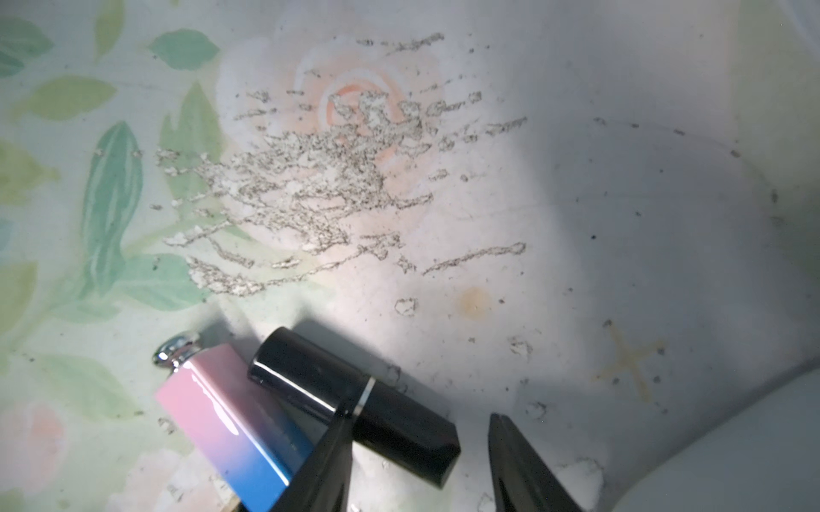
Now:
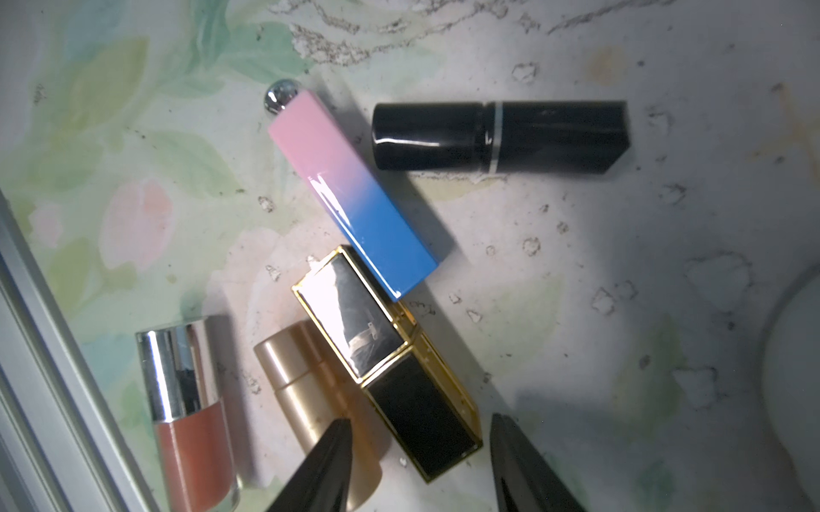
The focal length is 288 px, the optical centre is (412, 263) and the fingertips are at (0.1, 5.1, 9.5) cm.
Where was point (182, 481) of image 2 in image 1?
out of view
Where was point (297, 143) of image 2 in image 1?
[182, 411]
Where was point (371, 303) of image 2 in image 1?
out of view
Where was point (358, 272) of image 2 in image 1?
out of view
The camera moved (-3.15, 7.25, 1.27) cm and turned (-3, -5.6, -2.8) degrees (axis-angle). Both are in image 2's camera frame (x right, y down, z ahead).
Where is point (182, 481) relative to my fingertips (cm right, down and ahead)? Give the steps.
Same point in image 1: out of view, so can't triangulate
Estimated depth ≈ 10.7 cm
Right of the camera ≈ -8.6 cm
Down from the camera ≈ 7.5 cm
Offset = (right, down, depth) - fingertips = (-8.6, 7.5, 10.7) - (0.1, 5.1, 9.5) = (-8.7, 2.4, 1.2) cm
Is that point where the fingertips would close? no
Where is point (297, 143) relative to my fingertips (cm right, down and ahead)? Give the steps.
Same point in image 1: (182, 411)
Lens distortion: small
Without the rotation = (182, 411) rotated by (3, 5.6, 2.8) degrees = (224, 374)
Shift in y = 374 - 143 = 231 px
Pixels from centre = 374 - 263 = 111 px
Depth = (focal length × move down - pixels from centre × move ahead) / shift = (288 × 7.25 - 111 × 1.27) / 231 = (2088 - 140.97) / 231 = 1947.03 / 231 = 8.4 cm
Right of the camera ≈ -3.4 cm
Down from the camera ≈ -3.3 cm
Offset = (right, down, depth) - fingertips = (-3.4, -3.3, 8.4) - (0.1, 5.1, 9.5) = (-3.5, -8.4, -1.1) cm
Is that point where the fingertips would close? no
